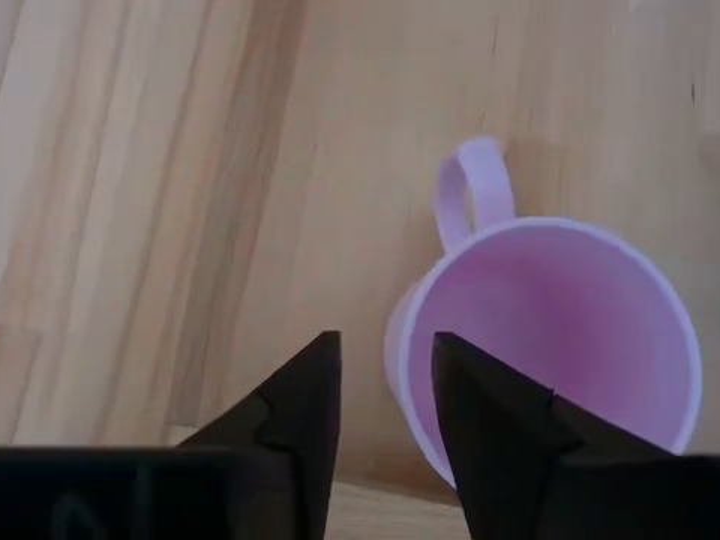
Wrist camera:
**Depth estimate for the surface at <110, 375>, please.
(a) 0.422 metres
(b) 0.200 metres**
b

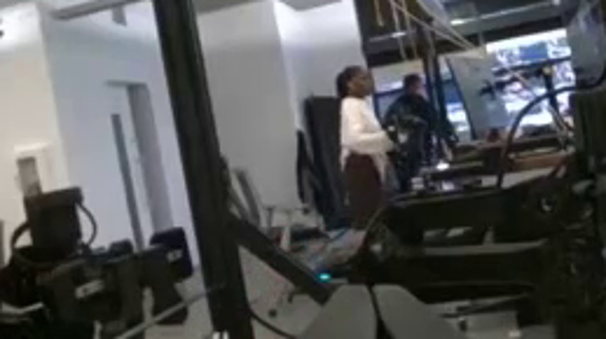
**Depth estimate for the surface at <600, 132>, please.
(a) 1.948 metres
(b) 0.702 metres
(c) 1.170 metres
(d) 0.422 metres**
b

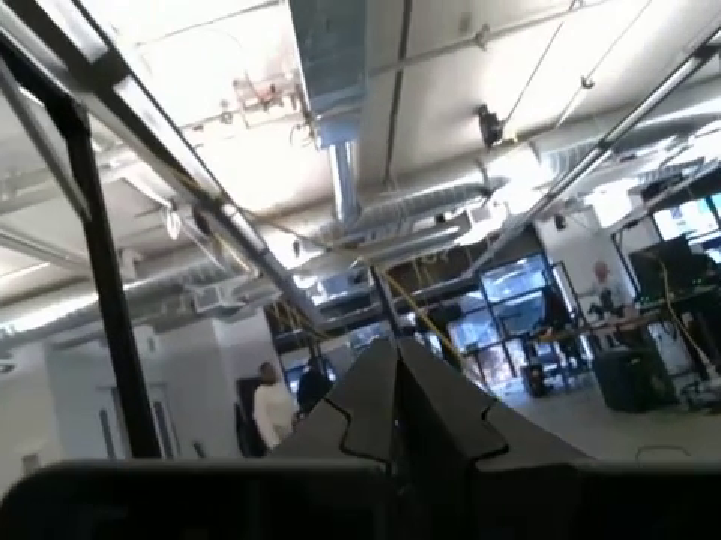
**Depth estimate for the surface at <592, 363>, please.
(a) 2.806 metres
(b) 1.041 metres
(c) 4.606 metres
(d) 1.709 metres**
c

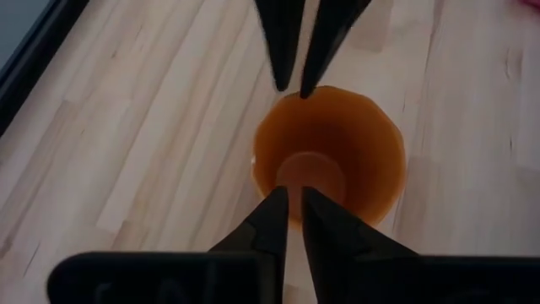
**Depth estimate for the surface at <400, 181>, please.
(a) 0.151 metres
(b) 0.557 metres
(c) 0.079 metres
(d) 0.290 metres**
a

